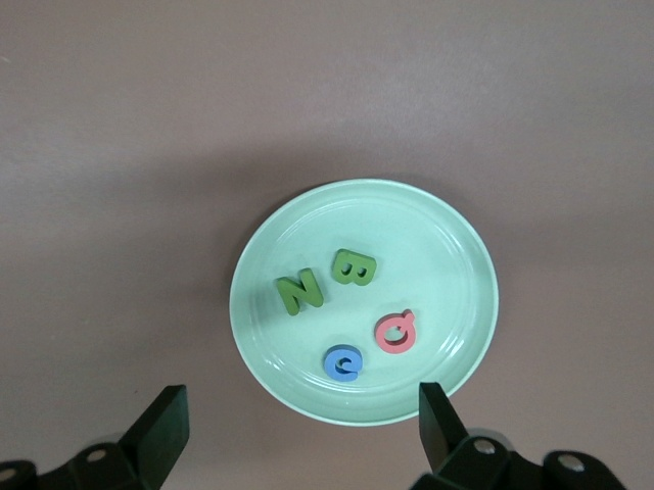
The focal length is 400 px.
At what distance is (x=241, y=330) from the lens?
0.988 feet

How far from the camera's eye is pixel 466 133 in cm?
28.3

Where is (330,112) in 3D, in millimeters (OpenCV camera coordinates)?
(1, -95, 280)

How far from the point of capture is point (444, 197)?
296 mm

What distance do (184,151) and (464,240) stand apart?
0.21 meters

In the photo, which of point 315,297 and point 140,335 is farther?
point 140,335

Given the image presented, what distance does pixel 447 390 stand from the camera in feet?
1.02

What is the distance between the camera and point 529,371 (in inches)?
13.14

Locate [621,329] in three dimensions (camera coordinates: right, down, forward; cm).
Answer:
(24.1, 6.8, 32.3)

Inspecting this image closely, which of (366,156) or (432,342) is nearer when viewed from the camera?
(366,156)

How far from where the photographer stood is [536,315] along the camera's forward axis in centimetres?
32.0

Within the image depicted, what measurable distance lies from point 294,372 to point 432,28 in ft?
0.90

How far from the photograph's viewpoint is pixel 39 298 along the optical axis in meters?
0.32

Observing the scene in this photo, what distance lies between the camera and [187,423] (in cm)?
14.9

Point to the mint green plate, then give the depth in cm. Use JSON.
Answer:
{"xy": [449, 254], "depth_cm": 30.0}

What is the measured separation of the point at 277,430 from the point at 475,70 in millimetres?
331

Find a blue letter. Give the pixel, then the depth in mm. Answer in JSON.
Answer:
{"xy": [344, 361], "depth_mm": 321}

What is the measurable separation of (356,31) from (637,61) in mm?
195
